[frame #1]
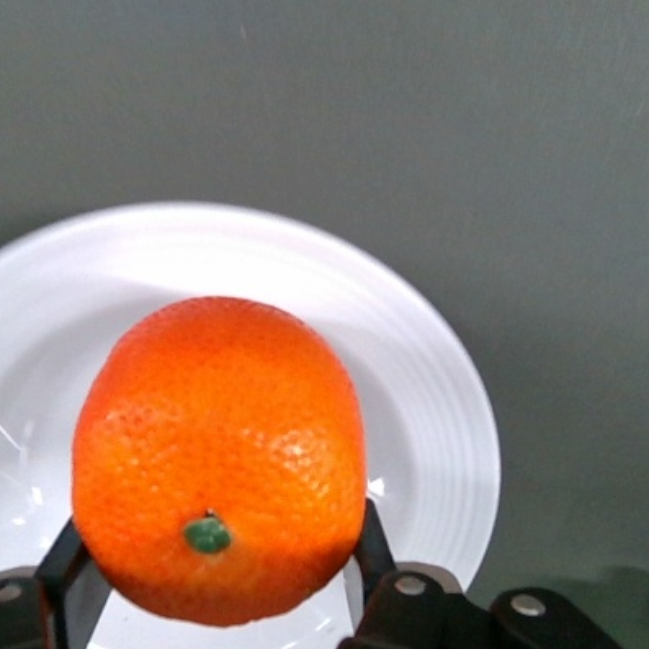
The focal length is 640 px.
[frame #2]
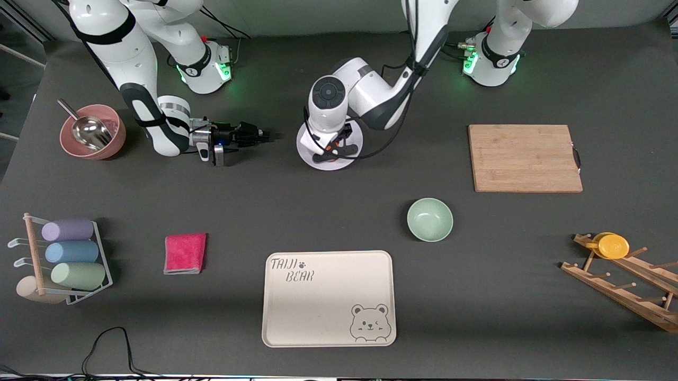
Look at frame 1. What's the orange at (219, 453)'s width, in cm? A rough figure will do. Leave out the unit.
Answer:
6
